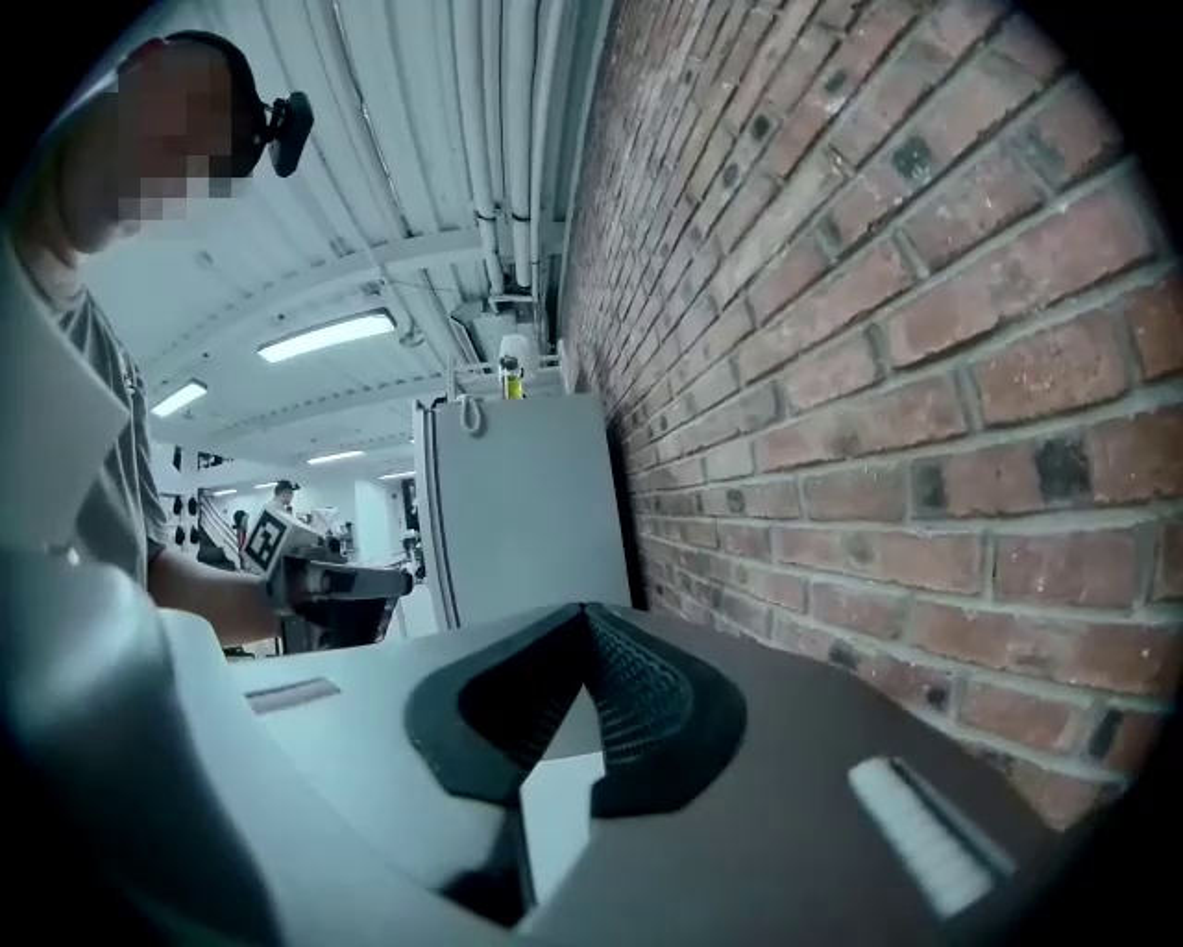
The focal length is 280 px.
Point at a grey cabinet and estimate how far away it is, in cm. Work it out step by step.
Pixel: (525, 500)
Edge pixels: (417, 518), (613, 492)
Span in the image = √((613 - 417)² + (518 - 492)²) = 198 px
Physical span ≈ 55.4 cm
Distance from the camera = focal length · physical span / span in the image = 280 · 55.4 / 198 = 78.3 cm
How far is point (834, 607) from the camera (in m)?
0.227
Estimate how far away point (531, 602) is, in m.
0.718
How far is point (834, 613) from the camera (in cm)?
22.6
